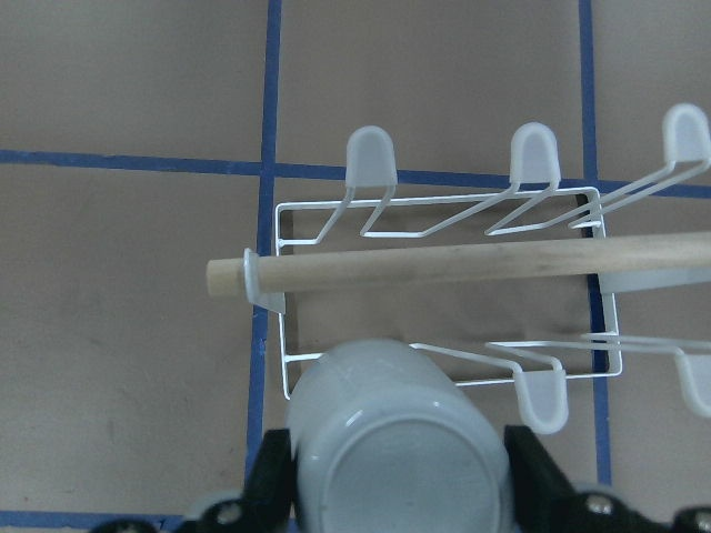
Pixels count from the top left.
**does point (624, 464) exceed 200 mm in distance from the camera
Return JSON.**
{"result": true}

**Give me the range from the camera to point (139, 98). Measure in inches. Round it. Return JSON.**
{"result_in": 14}

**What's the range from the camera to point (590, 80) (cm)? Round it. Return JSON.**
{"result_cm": 39}

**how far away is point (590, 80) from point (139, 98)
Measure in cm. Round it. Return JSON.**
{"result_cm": 33}

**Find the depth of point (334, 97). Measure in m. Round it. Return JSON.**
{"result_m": 0.37}

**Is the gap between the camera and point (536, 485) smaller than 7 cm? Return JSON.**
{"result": false}

